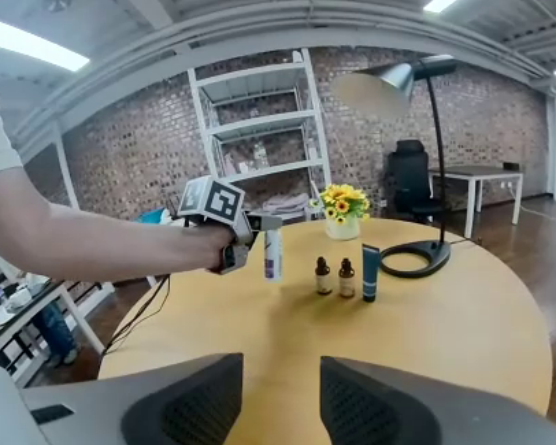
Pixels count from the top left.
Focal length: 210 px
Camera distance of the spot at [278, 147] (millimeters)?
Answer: Estimated at 2346 mm.
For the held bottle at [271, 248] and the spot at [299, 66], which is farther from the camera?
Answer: The farther one is the spot at [299, 66].
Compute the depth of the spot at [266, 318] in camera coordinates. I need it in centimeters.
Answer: 37.3 cm, roughly.
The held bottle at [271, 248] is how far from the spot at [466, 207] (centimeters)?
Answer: My estimate is 368.7 cm.
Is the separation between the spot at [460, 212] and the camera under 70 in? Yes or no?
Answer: no
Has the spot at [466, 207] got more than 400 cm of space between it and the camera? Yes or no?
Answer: no
